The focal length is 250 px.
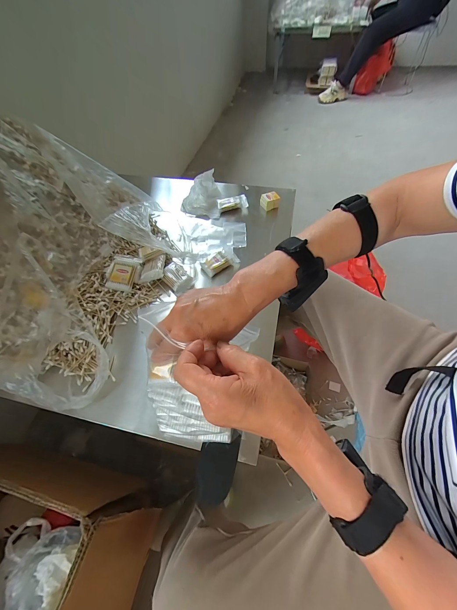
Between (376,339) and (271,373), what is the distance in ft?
0.96

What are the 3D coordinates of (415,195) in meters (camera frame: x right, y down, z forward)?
(0.193, -0.113, 0.262)

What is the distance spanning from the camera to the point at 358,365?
1.446 ft

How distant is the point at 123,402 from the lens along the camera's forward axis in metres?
0.47

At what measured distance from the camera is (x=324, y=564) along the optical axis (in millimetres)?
300

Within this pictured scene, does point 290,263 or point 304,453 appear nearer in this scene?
point 304,453

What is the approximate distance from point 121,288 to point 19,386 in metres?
0.26

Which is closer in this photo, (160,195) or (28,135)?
(28,135)

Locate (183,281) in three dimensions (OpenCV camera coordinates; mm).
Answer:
(-106, -54, 599)

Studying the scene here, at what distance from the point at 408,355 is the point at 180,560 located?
17.81 inches

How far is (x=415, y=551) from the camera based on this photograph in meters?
0.19

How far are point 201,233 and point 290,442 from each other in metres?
0.60

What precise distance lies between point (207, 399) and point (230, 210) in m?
0.67

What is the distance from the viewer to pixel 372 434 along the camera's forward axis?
0.39 metres

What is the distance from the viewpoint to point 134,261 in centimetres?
60.8

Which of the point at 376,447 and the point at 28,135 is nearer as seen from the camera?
the point at 376,447

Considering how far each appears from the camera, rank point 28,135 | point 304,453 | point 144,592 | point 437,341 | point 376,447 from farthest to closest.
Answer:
1. point 144,592
2. point 28,135
3. point 437,341
4. point 376,447
5. point 304,453

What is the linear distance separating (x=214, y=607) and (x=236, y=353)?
1.011 ft

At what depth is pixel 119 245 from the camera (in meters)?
0.67

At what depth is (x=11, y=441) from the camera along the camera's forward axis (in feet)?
3.73

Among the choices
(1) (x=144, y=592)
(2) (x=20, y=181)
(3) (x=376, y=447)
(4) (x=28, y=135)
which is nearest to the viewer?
(3) (x=376, y=447)

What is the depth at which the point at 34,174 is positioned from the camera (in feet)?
1.92

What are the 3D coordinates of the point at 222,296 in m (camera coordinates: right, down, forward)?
(-0.007, -0.009, 0.289)
